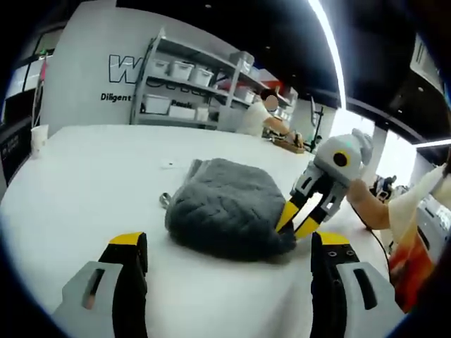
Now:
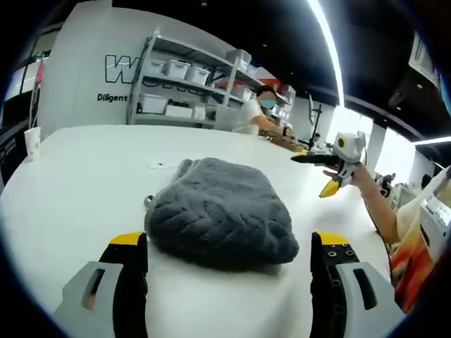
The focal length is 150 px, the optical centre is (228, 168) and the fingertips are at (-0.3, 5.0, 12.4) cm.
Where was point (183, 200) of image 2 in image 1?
[201, 196]
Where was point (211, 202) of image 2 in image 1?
[226, 197]
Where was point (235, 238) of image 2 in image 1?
[248, 230]
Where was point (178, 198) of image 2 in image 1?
[196, 194]
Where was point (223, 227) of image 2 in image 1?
[237, 220]
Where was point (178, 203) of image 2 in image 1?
[197, 198]
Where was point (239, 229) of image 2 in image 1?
[251, 223]
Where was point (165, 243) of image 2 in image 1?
[184, 236]
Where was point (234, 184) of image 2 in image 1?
[243, 183]
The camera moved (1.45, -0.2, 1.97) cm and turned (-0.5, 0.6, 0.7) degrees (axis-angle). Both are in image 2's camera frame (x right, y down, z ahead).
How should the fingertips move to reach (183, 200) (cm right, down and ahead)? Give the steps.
Match in image 1: (201, 196)
Lens distortion: too large to triangulate
Estimated depth ≈ 14.7 cm
Right of the camera ≈ -4.6 cm
Down from the camera ≈ 3.3 cm
From the fingertips = (right, down, depth) − fingertips = (-4.6, 3.3, 14.7) − (-0.3, 5.0, 12.4) = (-4.3, -1.7, 2.3) cm
Is that point where the fingertips would close? no
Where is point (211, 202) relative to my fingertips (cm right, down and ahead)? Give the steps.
Match in image 1: (226, 197)
Lens distortion: small
With the camera's turn undone = (226, 197) rotated by (0.5, -0.6, -0.7) degrees = (225, 196)
Shift in x = 225 − 211 = 14 px
Pixels from centre = 225 − 228 = -3 px
Depth = (focal length × move right − pixels from centre × move ahead) ÷ shift = (150 × 1.45 − (-3) × 1.97) ÷ 14 = (217.5 − (-5.91)) ÷ 14 = 223.41 ÷ 14 = 16.0 cm
Right of the camera = (x − centre x) × depth ÷ focal length = (211 − 228) × 16.0 ÷ 150 = -1.8 cm
Down from the camera = (y − centre y) × depth ÷ focal length = (202 − 168) × 16.0 ÷ 150 = 3.6 cm
From the fingertips = (right, down, depth) − fingertips = (-1.8, 3.6, 16.0) − (-0.3, 5.0, 12.4) = (-1.5, -1.4, 3.6) cm
Is that point where the fingertips would close? no
